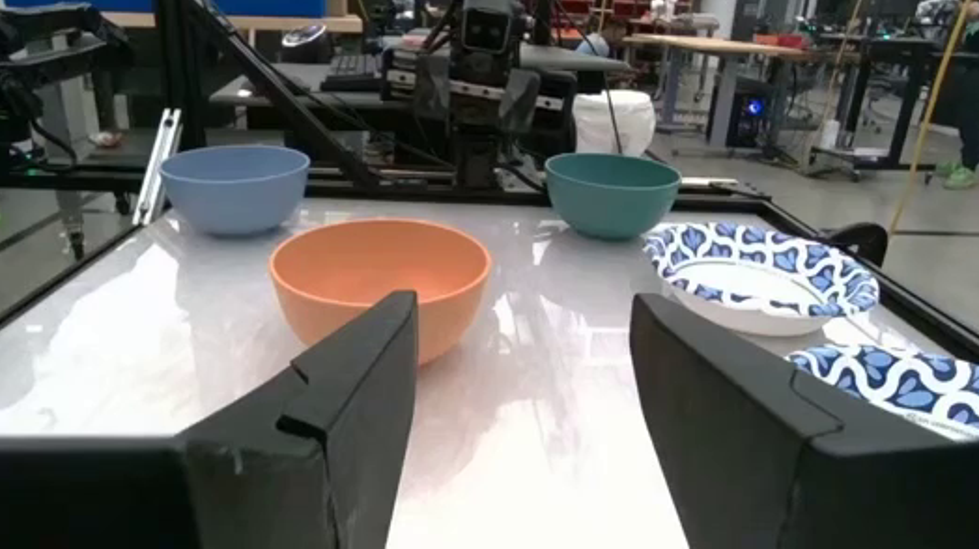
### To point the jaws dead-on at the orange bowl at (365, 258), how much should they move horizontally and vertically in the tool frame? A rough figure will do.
Left: 10 cm, then down: 16 cm

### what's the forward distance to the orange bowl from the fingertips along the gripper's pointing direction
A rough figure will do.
37 cm

